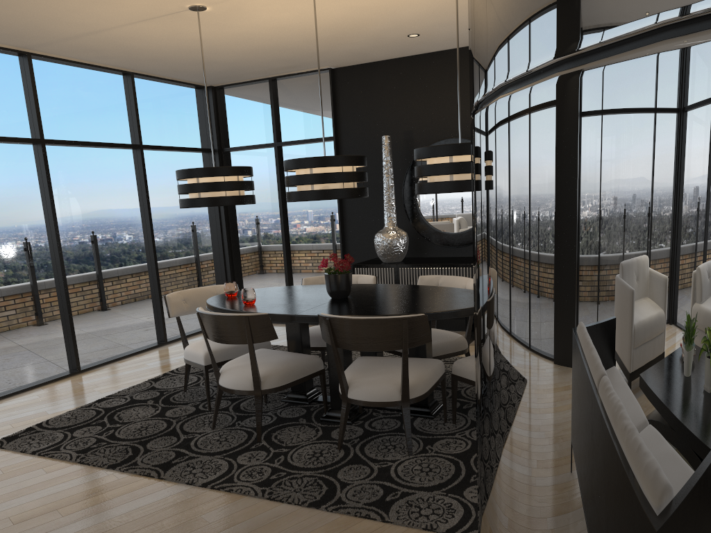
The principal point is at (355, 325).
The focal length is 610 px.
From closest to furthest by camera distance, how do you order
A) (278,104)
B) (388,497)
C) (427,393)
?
(388,497) → (427,393) → (278,104)

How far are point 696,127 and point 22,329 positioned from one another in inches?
224

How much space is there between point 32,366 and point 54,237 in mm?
1123

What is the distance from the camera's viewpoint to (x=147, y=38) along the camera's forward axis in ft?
15.8

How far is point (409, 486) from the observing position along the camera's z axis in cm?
302

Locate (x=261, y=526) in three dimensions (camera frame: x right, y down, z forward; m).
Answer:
(-0.42, 0.91, 2.76)

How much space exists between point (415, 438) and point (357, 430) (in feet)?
1.28

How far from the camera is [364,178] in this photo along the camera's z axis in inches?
153

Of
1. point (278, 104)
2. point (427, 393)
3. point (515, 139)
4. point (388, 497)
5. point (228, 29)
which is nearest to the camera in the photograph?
point (515, 139)

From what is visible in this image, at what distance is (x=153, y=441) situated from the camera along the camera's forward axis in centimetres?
381

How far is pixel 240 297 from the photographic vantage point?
439cm

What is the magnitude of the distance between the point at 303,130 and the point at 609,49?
6.73 metres

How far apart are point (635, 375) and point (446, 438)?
11.2ft

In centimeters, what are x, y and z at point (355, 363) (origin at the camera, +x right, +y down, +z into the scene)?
(0, 23, 373)

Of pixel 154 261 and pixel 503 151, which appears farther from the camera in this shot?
pixel 154 261

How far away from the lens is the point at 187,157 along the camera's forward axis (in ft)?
22.1

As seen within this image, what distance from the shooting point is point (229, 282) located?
446cm

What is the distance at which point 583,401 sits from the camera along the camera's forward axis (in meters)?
0.28

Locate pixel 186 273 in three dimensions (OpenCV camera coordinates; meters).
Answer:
(-1.88, -0.57, 6.82)

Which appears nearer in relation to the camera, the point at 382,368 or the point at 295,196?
the point at 382,368

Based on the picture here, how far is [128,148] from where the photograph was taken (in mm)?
6015

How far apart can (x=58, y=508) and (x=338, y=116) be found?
188 inches

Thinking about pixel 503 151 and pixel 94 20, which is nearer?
pixel 503 151
